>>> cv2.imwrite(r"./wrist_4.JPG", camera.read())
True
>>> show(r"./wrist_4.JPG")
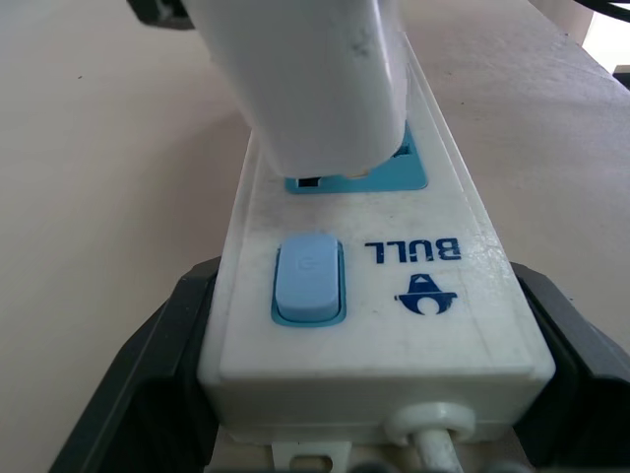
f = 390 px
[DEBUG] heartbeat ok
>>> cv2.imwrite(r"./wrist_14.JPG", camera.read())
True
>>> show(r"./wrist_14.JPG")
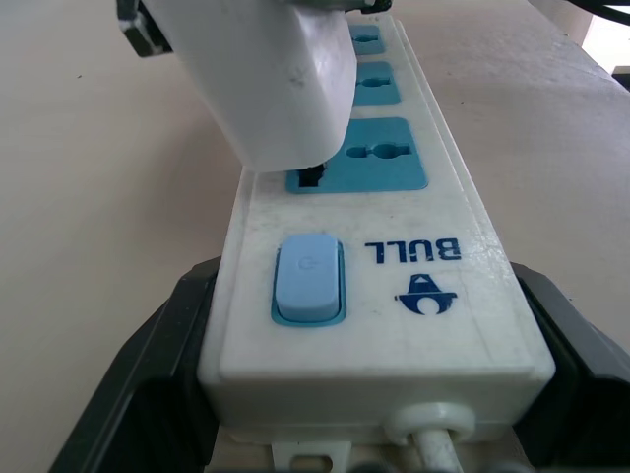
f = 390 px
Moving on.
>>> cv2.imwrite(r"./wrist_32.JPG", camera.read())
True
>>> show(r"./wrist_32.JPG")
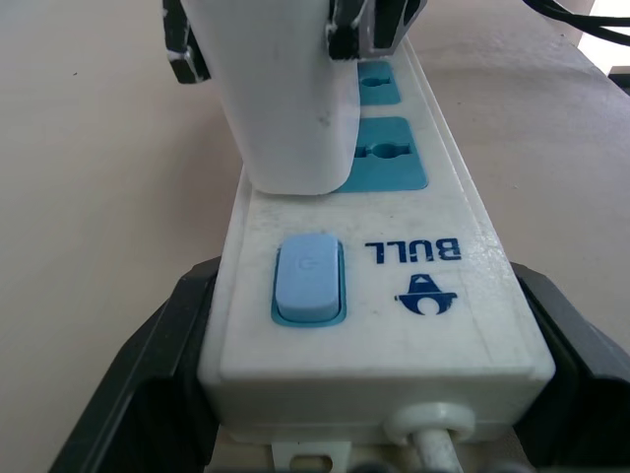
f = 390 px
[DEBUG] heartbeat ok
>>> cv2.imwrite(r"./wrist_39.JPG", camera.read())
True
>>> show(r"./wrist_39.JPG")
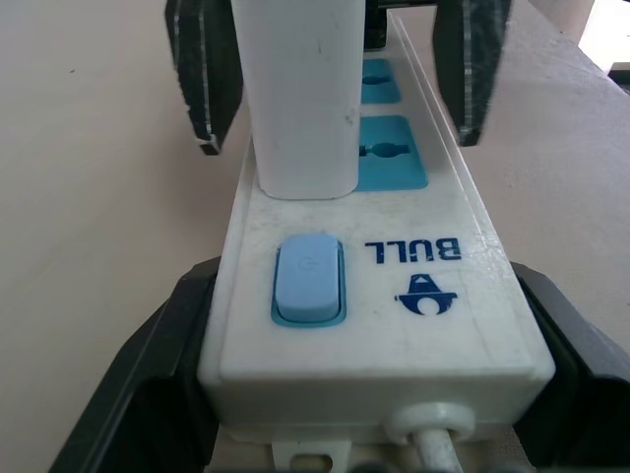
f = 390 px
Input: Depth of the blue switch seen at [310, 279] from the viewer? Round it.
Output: 7 centimetres.
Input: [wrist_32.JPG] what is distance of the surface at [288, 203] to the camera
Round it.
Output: 9 centimetres.
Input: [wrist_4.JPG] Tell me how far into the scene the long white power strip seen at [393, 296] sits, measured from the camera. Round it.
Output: 7 centimetres.
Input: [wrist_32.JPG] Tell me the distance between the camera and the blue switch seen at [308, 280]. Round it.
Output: 7 centimetres.
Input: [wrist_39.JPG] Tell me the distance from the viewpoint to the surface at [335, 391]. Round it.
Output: 6 centimetres.
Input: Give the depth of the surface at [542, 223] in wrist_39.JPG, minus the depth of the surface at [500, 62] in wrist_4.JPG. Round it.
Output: -8 centimetres.
